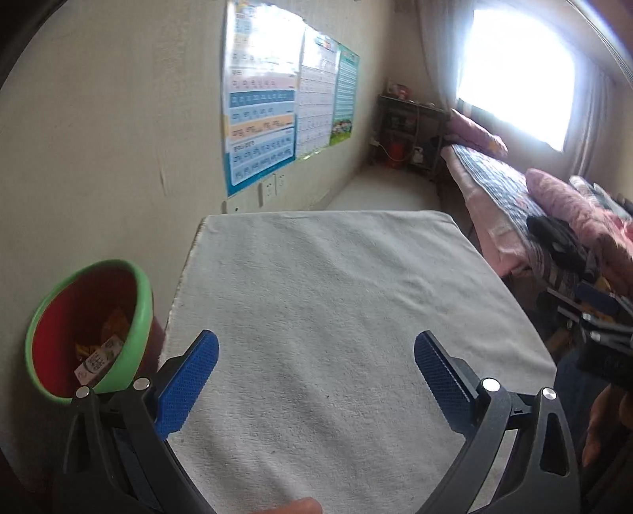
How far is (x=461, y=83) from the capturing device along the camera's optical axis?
1.647 m

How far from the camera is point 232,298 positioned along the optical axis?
296mm

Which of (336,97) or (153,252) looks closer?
(153,252)

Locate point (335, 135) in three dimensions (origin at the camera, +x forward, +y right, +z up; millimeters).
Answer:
(1228, 103, 734)

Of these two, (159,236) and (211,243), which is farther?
(159,236)

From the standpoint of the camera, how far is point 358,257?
1.249 ft

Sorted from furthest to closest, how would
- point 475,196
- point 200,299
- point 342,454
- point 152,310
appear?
point 475,196 → point 200,299 → point 152,310 → point 342,454

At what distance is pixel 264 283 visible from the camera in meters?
0.320

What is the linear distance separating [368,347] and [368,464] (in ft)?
0.434

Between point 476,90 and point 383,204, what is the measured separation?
1891mm

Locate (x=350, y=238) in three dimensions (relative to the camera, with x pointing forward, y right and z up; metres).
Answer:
(0.416, 0.058, 0.047)

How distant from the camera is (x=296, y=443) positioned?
0.571ft

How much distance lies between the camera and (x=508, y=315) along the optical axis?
301mm

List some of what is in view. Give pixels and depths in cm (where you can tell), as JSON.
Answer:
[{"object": "white carton", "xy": [97, 360]}, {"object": "white-clothed table", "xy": [325, 285], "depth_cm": 32.8}]

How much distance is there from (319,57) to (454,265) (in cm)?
95.9

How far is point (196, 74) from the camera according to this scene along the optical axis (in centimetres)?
34.9

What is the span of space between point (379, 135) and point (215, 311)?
2.457 m

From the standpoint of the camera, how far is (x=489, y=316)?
0.981 feet
